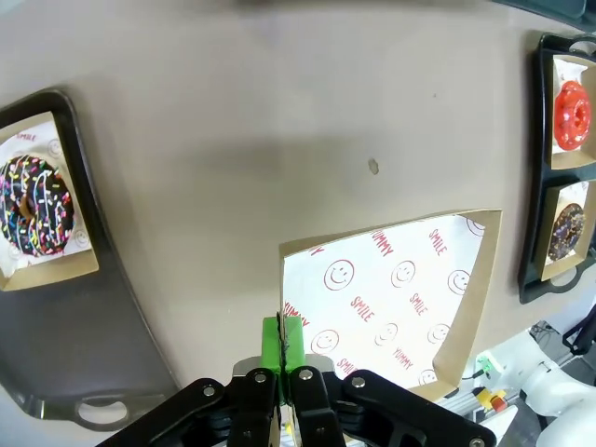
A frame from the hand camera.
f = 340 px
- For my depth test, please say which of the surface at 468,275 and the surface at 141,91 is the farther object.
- The surface at 141,91
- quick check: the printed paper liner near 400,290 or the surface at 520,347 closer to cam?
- The printed paper liner near 400,290
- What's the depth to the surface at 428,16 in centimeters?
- 27.1 cm
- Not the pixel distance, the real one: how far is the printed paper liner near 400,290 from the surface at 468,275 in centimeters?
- 5.6 cm
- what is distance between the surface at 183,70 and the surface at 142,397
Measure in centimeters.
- 39.0 cm
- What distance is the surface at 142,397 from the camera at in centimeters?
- 37.2 cm
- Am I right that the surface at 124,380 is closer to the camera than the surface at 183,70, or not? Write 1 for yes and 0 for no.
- 0
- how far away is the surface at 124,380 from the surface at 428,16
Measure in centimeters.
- 54.0 cm
